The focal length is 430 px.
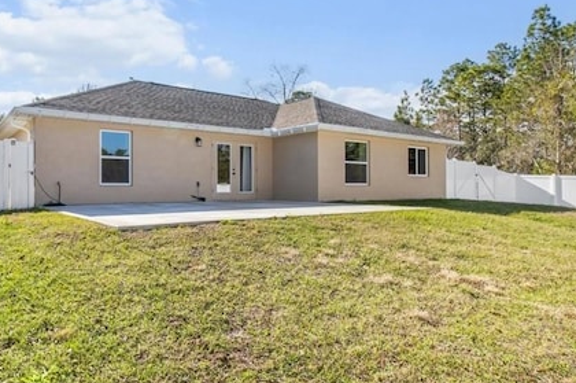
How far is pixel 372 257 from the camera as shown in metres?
6.39

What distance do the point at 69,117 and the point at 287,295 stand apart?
26.8ft

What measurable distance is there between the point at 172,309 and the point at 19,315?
1.33 m

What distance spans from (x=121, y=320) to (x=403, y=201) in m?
12.8

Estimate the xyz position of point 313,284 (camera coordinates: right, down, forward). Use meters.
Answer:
(0.27, 1.08, 5.06)

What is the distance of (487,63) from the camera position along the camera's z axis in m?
32.5

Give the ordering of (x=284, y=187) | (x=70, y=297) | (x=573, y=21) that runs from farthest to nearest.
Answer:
(x=573, y=21) → (x=284, y=187) → (x=70, y=297)

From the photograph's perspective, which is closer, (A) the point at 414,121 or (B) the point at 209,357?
(B) the point at 209,357

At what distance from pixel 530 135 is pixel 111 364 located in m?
29.0

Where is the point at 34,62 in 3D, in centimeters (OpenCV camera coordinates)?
(-1334, -680, 2143)

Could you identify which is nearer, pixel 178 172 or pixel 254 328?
pixel 254 328

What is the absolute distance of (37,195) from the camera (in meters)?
10.0

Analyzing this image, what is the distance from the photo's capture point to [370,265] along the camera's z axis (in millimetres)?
6026

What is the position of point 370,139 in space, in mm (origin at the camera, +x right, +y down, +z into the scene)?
(2726, -1751, 15226)

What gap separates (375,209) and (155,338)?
333 inches

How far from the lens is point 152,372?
9.90 feet

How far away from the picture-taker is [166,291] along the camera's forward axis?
4341mm

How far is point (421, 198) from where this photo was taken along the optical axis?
1701 cm

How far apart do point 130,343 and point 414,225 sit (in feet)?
21.9

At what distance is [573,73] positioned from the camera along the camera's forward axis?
25122mm

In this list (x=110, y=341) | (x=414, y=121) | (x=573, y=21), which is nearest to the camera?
(x=110, y=341)

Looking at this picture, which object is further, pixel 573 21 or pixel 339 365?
pixel 573 21

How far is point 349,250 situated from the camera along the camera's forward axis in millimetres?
6575
